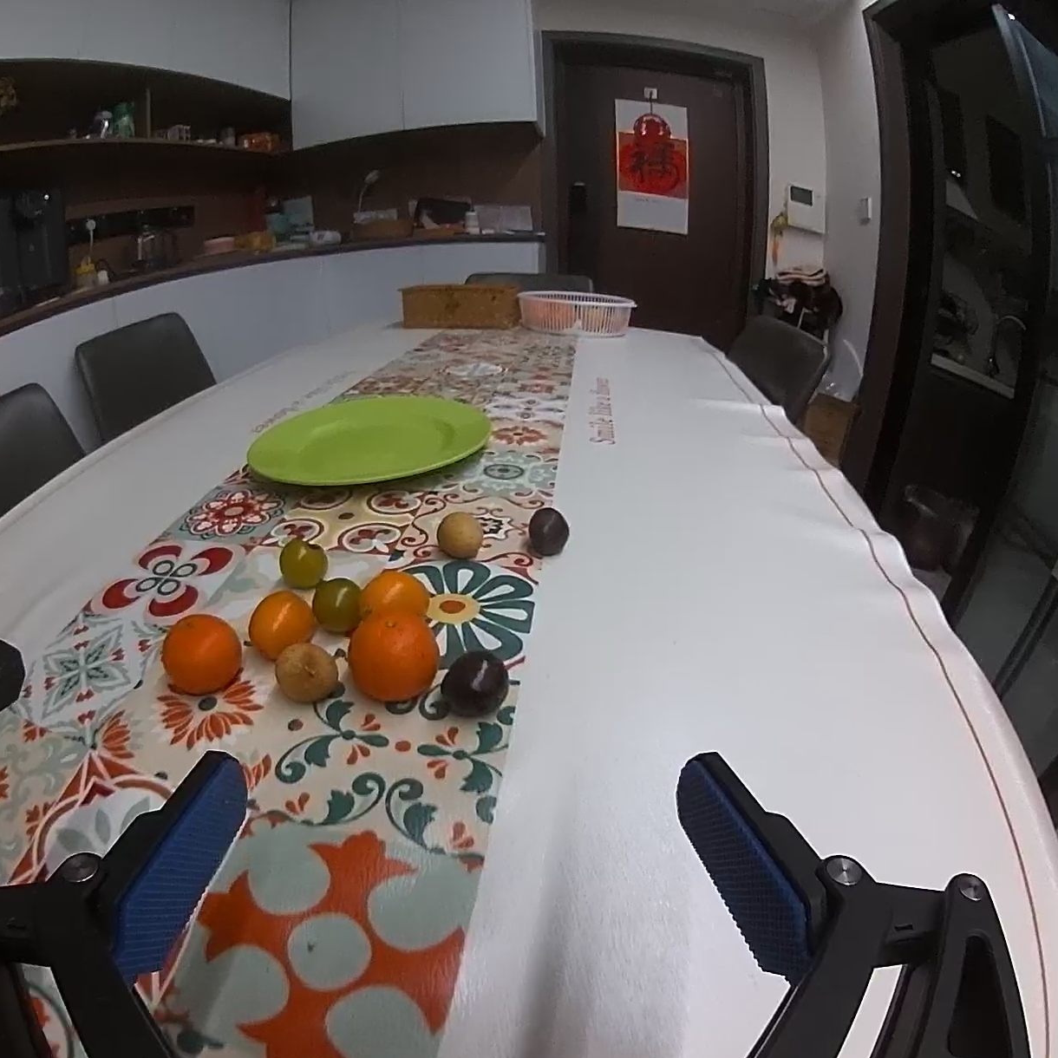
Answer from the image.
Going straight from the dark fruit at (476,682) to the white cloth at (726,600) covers 17 centimetres.
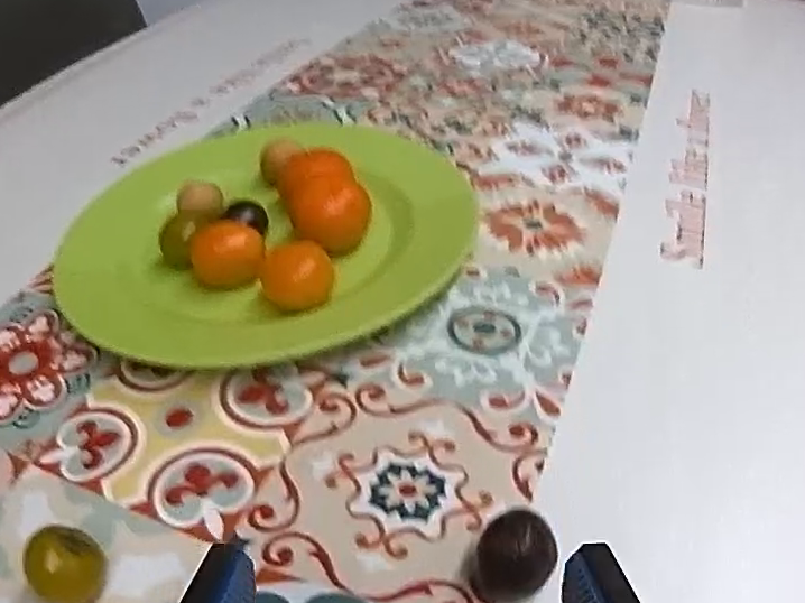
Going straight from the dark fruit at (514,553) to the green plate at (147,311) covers 20 centimetres.
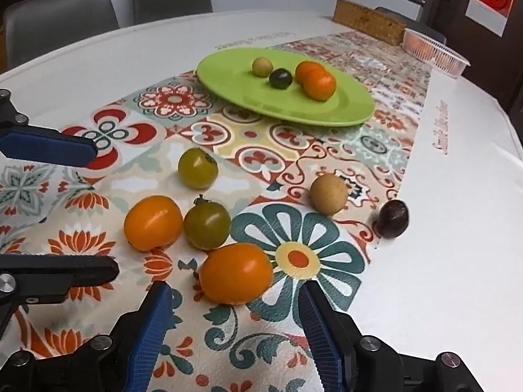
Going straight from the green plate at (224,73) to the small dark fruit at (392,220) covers 26 centimetres.
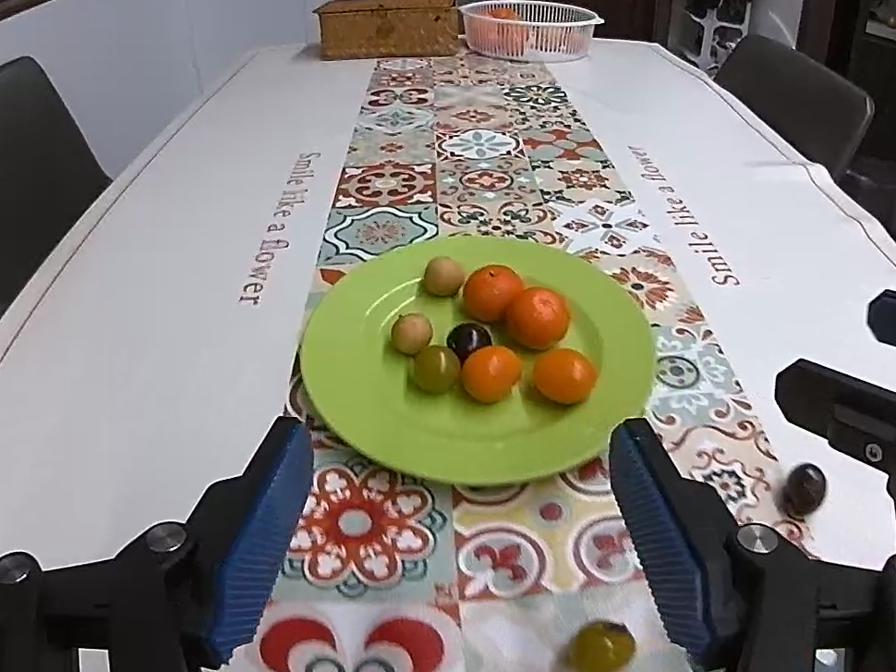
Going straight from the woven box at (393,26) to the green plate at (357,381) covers 81 centimetres.
